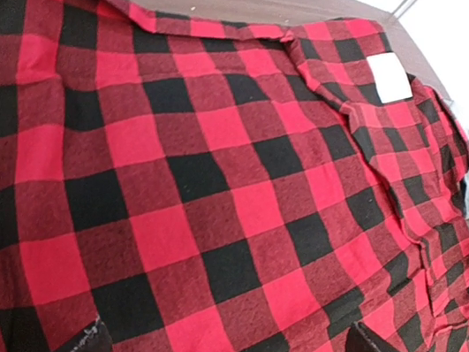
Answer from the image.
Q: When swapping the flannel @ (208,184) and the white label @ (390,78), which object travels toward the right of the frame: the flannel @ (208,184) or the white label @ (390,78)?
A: the flannel
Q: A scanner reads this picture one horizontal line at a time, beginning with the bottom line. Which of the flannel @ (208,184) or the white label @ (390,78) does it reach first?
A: the flannel
